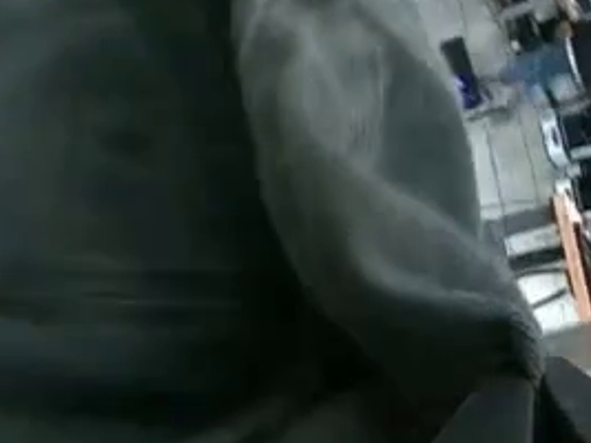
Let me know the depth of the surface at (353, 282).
approximately 11 centimeters

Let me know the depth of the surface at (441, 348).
approximately 11 centimeters

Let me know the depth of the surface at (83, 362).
approximately 14 centimeters

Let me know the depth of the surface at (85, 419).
approximately 14 centimeters

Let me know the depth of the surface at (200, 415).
approximately 14 centimeters

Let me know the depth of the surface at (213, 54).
approximately 17 centimeters

